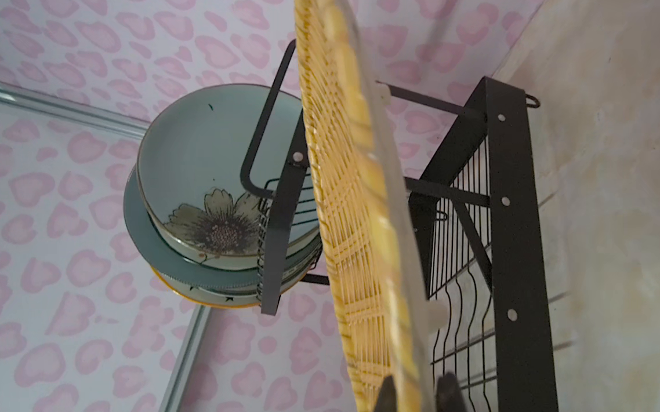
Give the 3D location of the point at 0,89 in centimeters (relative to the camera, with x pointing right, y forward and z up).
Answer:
(-68.7, 100.7, 24.4)

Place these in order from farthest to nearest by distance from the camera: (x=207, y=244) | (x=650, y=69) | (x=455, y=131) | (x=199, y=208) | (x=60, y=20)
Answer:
1. (x=60, y=20)
2. (x=455, y=131)
3. (x=199, y=208)
4. (x=207, y=244)
5. (x=650, y=69)

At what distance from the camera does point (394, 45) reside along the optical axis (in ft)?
2.008

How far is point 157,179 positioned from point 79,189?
656mm

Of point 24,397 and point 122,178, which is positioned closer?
point 24,397

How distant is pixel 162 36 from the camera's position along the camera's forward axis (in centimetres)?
75.9

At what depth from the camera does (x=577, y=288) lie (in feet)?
0.931

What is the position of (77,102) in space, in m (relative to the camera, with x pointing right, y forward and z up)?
(-0.547, 1.014, 0.225)

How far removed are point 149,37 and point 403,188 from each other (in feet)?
2.707

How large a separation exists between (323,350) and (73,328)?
18.59 inches

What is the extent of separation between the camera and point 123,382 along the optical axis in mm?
859

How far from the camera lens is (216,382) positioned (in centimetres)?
86.9

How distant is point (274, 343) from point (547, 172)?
0.702 meters

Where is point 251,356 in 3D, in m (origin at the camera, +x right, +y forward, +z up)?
(-0.148, 0.890, -0.289)

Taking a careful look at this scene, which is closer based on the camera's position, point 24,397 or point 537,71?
point 537,71

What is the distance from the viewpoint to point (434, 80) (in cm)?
65.4

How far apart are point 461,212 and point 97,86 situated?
88.9 centimetres

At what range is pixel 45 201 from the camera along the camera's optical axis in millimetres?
965

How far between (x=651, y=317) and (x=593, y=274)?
0.060m

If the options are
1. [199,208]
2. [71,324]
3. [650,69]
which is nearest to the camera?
[650,69]

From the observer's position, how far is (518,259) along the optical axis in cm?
30.1

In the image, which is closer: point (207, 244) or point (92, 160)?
point (207, 244)

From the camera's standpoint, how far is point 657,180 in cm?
22.0
